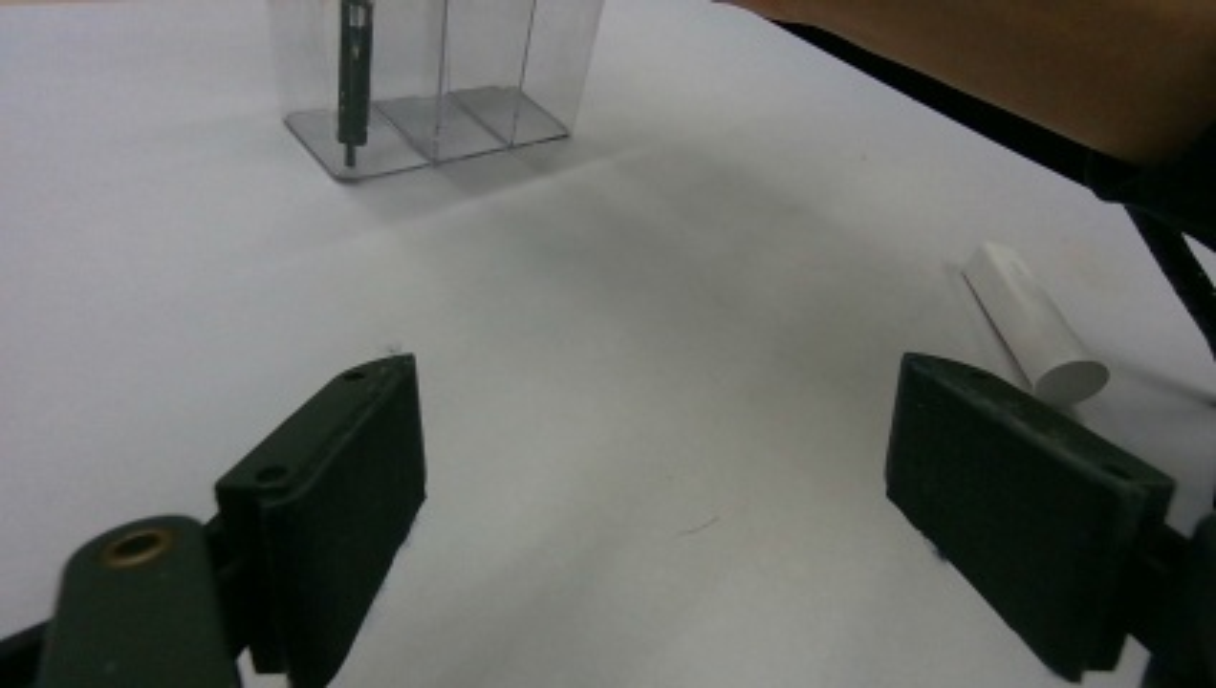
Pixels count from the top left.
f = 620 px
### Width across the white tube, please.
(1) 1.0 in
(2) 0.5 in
1

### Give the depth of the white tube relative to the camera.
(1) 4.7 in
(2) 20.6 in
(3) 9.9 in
3

